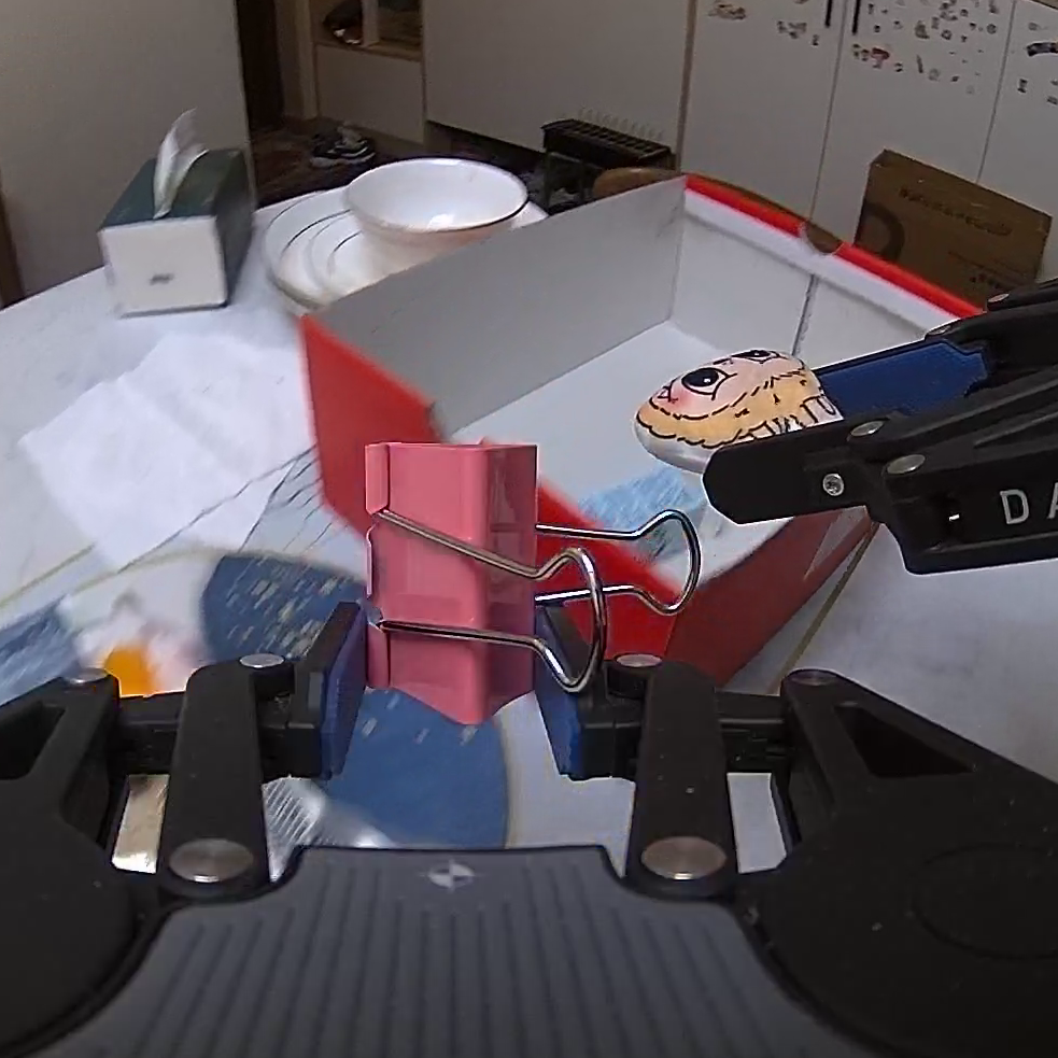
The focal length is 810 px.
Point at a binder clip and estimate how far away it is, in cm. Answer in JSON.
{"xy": [454, 531], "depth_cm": 13.9}
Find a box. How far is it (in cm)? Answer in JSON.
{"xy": [939, 225], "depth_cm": 149.4}
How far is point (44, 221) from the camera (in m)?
1.153
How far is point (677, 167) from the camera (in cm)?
209.2
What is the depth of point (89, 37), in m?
1.063
